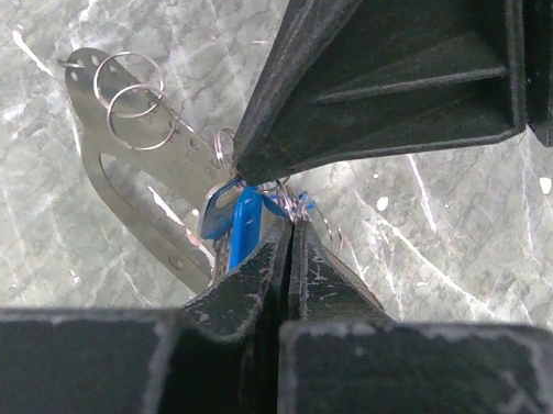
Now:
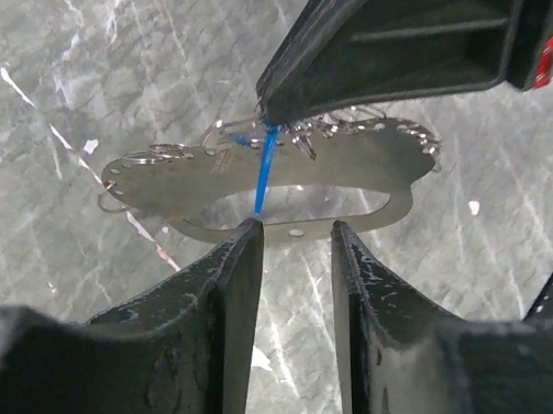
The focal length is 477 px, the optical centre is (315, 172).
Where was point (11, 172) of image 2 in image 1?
[28, 149]
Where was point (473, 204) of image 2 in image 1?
[544, 181]
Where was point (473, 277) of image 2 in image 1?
[542, 265]
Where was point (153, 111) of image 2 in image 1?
[181, 77]
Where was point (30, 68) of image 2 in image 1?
[45, 31]
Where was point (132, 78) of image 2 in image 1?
[157, 40]
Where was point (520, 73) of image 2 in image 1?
moved
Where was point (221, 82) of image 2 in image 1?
[256, 43]
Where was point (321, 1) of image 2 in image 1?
moved
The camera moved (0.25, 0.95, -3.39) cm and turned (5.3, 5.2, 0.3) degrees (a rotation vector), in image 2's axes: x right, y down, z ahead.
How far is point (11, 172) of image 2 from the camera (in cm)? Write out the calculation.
In image 1: (28, 149)
Lens distortion: small
Corrected for the turn = (28, 149) rotated by (-5.3, -5.2, -0.3) degrees = (-35, 195)
Disparity in x = -35 - 11 = -46 px
Pixels from centre = -35 - 315 = -350 px
Depth = (focal length × move right - pixels from centre × move ahead) / disparity = (477 × 0.25 - (-350) × (-3.39)) / (-46) = (119.25 - 1186.5) / (-46) = -1067.25 / (-46) = 23.2 cm
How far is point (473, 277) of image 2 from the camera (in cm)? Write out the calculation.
In image 1: (542, 265)
Lens distortion: small
Corrected for the turn = (542, 265) rotated by (-5.3, -5.2, -0.3) degrees = (496, 306)
Disparity in y = 306 - 277 = 29 px
Pixels from centre = 306 - 172 = 134 px
Depth = (focal length × move down - pixels from centre × move ahead) / disparity = (477 × 0.95 - 134 × (-3.39)) / 29 = (453.15 - (-454.26)) / 29 = 907.41 / 29 = 31.3 cm
